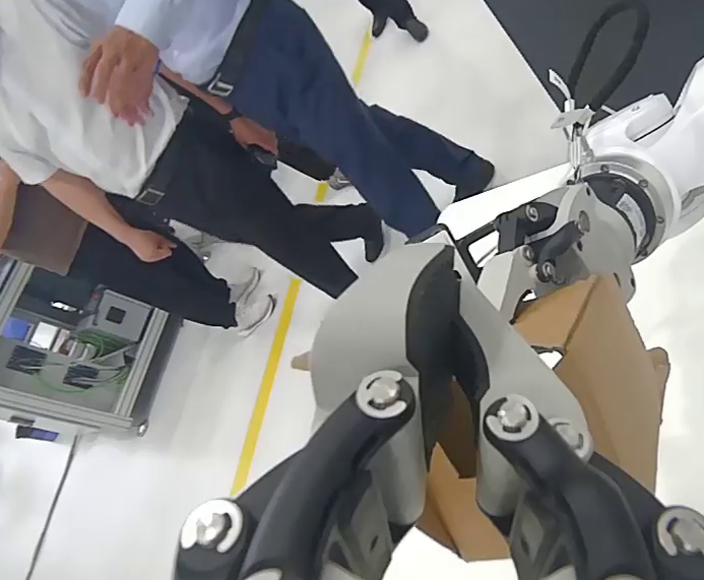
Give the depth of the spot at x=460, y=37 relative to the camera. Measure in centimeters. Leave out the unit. 226.9
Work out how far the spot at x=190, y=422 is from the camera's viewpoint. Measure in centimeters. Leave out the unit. 263.2
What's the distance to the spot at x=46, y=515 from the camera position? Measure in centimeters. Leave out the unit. 366.4
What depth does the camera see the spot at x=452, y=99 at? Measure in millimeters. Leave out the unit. 2109
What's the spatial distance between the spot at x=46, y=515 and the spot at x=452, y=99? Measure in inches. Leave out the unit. 150.8
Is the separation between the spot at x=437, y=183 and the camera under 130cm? no
